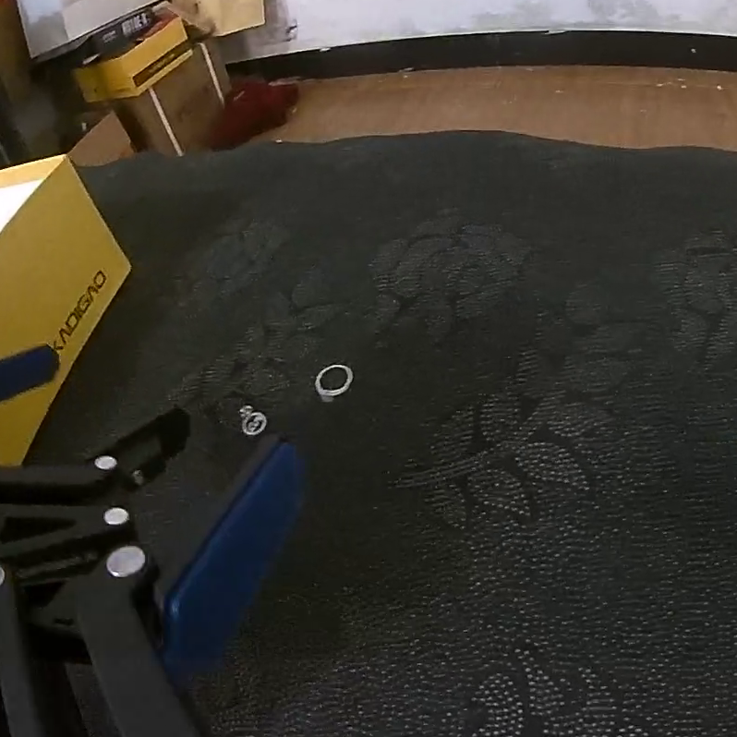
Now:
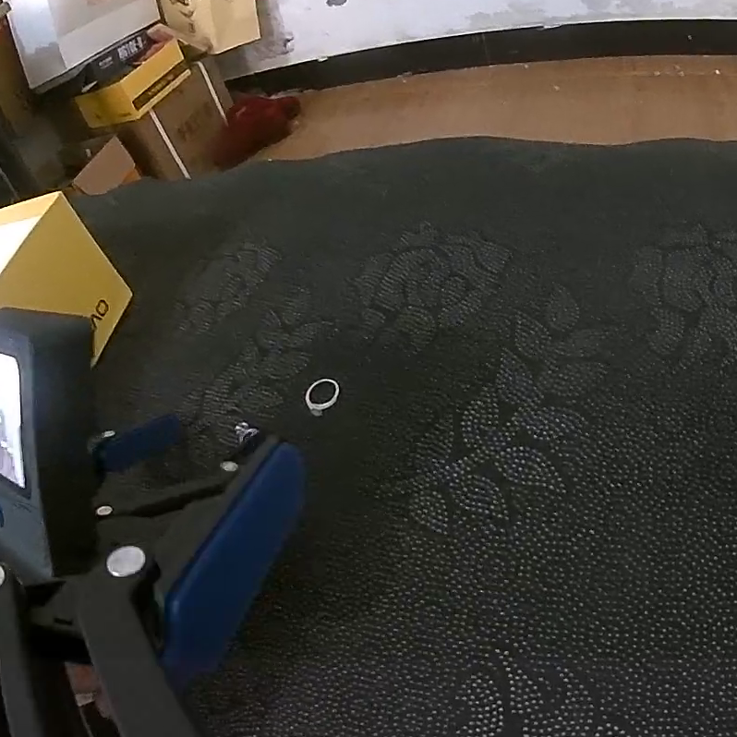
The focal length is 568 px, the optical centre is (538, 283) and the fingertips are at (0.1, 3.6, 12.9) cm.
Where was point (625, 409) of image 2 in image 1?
[648, 408]
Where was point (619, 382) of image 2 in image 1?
[642, 381]
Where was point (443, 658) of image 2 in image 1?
[459, 657]
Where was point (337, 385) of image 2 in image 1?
[349, 372]
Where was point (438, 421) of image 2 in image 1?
[455, 413]
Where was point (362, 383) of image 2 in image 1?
[376, 371]
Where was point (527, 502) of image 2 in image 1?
[549, 498]
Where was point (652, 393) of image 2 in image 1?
[675, 393]
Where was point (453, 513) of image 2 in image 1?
[472, 508]
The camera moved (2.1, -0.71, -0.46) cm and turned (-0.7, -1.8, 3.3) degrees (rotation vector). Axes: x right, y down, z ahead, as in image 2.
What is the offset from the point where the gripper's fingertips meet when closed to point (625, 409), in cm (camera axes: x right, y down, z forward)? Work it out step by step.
Same point in image 1: (648, 408)
Lens distortion: small
With the camera's turn undone = (648, 408) rotated by (0.7, 1.8, -3.3) degrees = (673, 394)
Disparity in x = 673 − 625 = 48 px
Pixels from centre = 673 − 538 = 135 px
Depth = (focal length × move right − pixels from centre × move ahead) / disparity = (568 × 2.1 − 135 × (-0.46)) / 48 = (1192.8 − (-62.1)) / 48 = 1254.9 / 48 = 26.1 cm
Right of the camera ≈ 4.1 cm
Down from the camera ≈ 5.9 cm
From the fingertips = (right, down, depth) − fingertips = (4.1, 5.9, 26.1) − (0.1, 3.6, 12.9) = (4.0, 2.3, 13.2) cm
Would closing now pinch that exact spot? no
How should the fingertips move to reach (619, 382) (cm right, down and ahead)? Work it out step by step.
Same point in image 1: (642, 381)
Lens distortion: small
With the camera's turn undone = (642, 381) rotated by (0.7, 1.8, -3.3) degrees = (666, 368)
Disparity in x = 666 − 619 = 47 px
Pixels from centre = 666 − 538 = 128 px
Depth = (focal length × move right − pixels from centre × move ahead) / disparity = (568 × 2.1 − 128 × (-0.46)) / 47 = (1192.8 − (-58.88)) / 47 = 1251.68 / 47 = 26.6 cm
Right of the camera ≈ 3.9 cm
Down from the camera ≈ 4.8 cm
From the fingertips = (right, down, depth) − fingertips = (3.9, 4.8, 26.6) − (0.1, 3.6, 12.9) = (3.8, 1.2, 13.7) cm
Would closing now pinch that exact spot? no
